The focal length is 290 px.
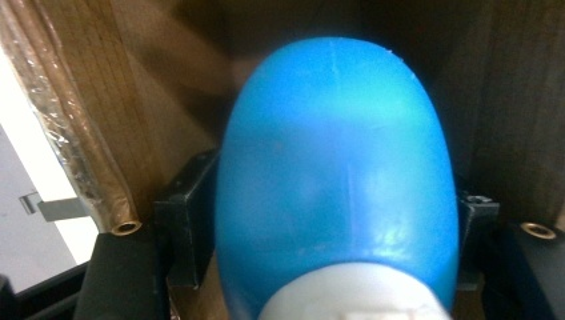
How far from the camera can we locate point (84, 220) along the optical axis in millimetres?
267

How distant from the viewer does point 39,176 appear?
25.1 cm

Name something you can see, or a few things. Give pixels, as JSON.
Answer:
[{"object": "blue plastic bottle", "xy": [333, 174]}]

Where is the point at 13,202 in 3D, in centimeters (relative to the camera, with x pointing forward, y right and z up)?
(28.9, -27.0, -4.3)

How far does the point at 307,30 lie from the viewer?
0.192 metres

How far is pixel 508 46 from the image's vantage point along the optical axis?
0.084m

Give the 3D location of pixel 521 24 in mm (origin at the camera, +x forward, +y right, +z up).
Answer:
(80, 67, 38)

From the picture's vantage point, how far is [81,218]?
265 millimetres

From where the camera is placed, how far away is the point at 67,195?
25.7cm

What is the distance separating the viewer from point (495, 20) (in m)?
0.088

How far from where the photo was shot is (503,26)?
86mm
